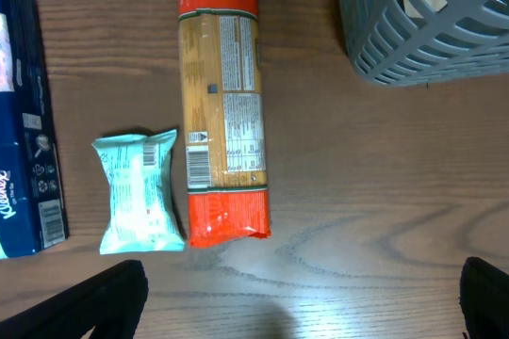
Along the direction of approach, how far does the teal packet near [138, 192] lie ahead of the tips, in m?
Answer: about 0.194 m
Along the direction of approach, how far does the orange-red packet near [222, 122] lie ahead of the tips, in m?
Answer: about 0.228 m
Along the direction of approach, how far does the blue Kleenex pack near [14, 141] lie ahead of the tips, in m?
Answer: about 0.191 m
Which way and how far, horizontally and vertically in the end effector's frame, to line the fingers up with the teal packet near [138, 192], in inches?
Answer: 6.0 in left and 3.3 in down
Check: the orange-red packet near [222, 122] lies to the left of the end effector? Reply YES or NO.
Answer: YES
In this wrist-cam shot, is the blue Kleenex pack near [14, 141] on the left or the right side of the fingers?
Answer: left
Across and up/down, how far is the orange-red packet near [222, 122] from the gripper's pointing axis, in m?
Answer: 0.068 m left and 0.022 m down
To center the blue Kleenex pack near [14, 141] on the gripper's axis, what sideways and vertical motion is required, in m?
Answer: 0.255 m left and 0.028 m down
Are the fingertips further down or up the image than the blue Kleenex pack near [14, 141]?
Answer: down
